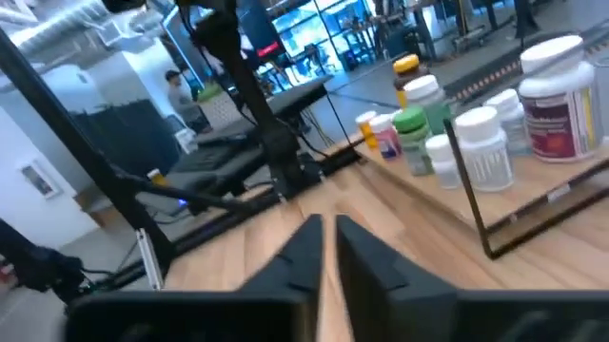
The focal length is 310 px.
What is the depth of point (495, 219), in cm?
33.3
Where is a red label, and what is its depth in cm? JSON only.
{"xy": [548, 115], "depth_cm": 33.4}
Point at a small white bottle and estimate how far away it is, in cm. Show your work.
Location: (439, 148)
Endpoints: (434, 136), (451, 188)
Size in the image = sqrt((451 - 434)^2 + (188 - 136)^2) = 55 px
Actual size: about 7.4 cm
Distance = focal length * actual size / size in the image = 310 * 7.4 / 55 = 41.7 cm
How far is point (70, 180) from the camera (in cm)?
453.2
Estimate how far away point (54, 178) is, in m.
4.44
